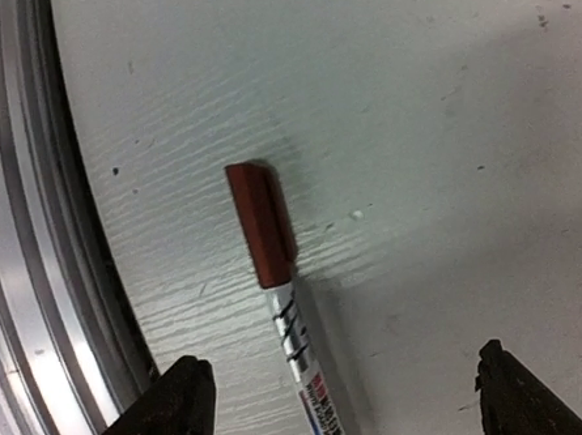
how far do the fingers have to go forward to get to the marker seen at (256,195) 61 millimeters forward.
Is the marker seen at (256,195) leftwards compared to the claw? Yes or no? Yes
